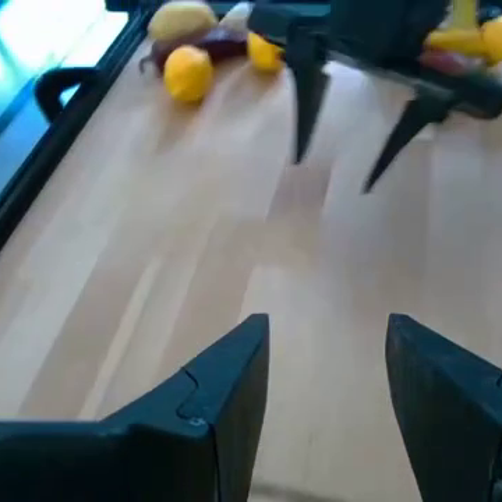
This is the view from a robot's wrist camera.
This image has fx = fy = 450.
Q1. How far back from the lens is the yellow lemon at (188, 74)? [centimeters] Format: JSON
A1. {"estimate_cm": 49.1}

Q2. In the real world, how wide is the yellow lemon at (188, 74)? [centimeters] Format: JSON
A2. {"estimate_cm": 5.3}

